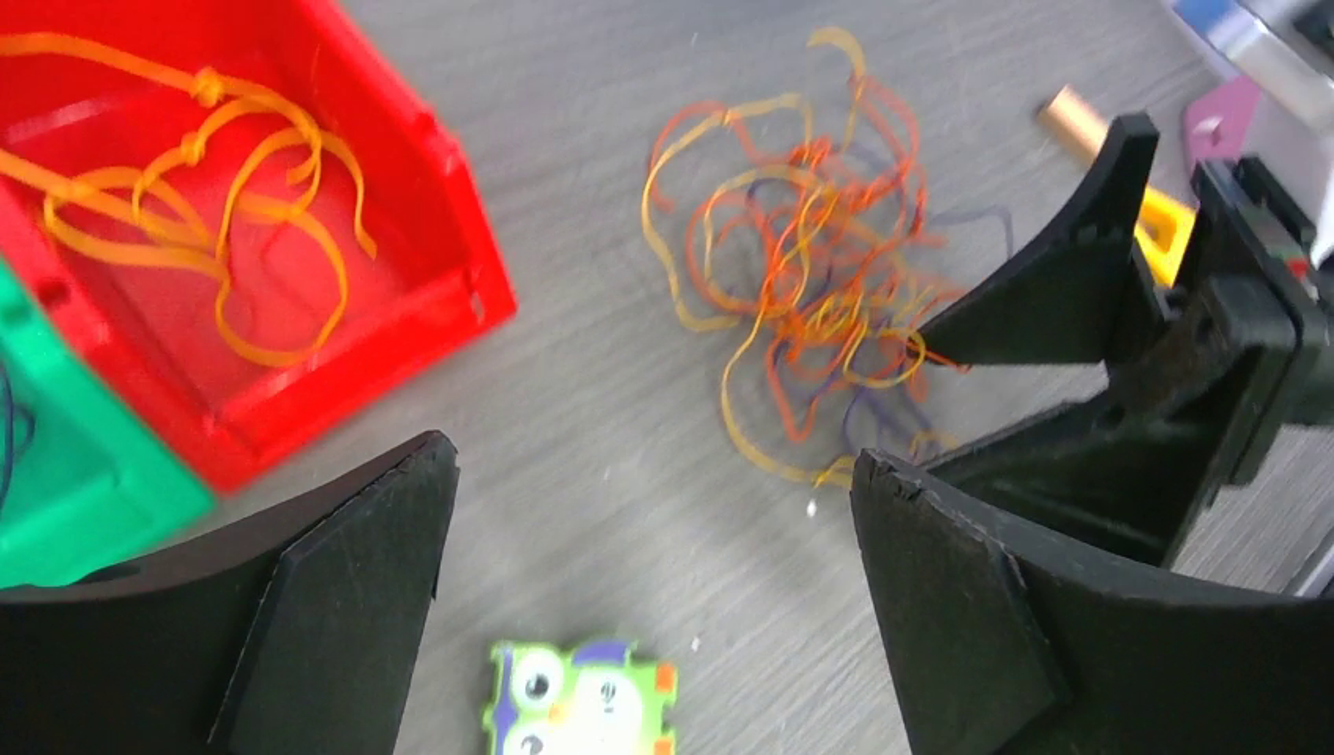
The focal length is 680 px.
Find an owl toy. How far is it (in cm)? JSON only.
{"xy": [581, 703], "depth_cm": 24.1}
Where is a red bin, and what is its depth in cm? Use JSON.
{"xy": [233, 412], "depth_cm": 21.1}
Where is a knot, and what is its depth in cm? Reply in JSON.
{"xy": [206, 90], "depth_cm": 27.6}
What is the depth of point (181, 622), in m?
0.06
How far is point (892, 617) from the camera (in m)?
0.12
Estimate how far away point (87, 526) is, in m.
0.20
